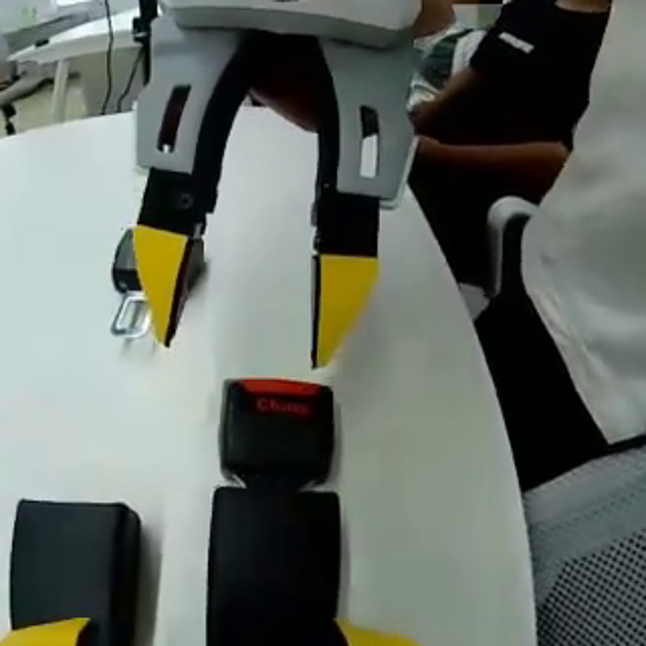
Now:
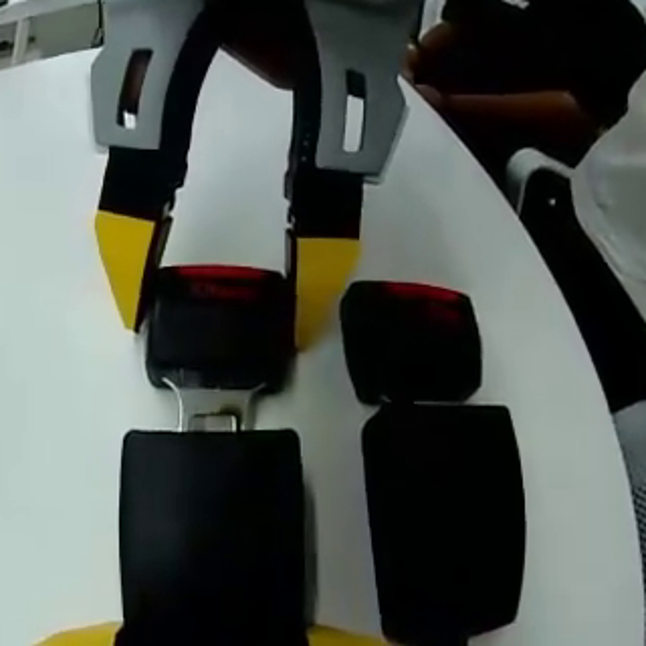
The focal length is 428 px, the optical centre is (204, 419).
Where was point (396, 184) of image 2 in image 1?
hidden
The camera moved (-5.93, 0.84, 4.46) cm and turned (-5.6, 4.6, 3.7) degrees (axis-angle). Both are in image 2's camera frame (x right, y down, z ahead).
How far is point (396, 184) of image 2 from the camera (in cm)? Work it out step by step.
In image 1: hidden, so can't triangulate
Depth: about 21.0 cm
